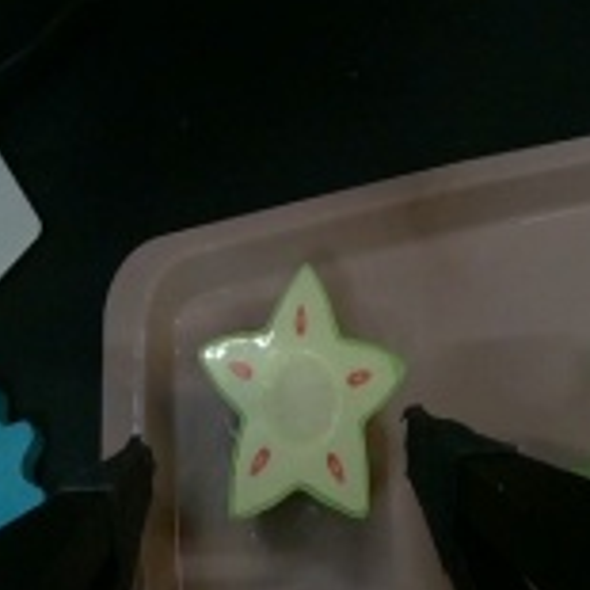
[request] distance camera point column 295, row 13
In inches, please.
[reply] 8.8 in
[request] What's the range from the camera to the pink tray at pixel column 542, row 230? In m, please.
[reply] 0.189 m
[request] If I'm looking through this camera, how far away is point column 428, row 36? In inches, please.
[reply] 8.5 in
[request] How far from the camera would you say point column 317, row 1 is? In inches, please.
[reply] 8.8 in
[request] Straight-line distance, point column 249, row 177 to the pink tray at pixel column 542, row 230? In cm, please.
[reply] 9.5 cm
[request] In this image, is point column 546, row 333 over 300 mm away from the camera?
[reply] no
